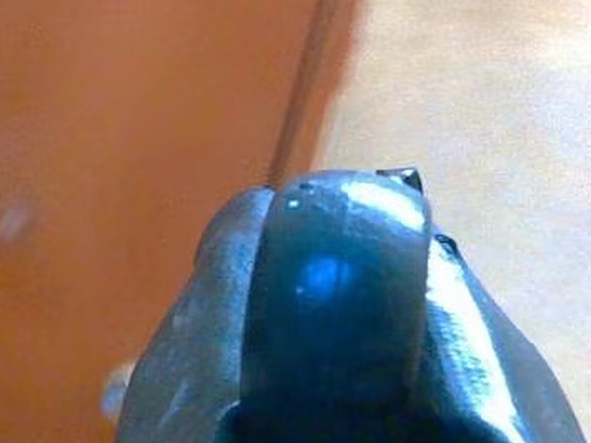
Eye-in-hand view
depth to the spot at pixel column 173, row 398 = 0.064 m
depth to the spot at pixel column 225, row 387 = 0.061 m
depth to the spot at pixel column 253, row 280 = 0.061 m
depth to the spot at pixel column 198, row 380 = 0.063 m
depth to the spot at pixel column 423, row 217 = 0.065 m
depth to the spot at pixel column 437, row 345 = 0.064 m
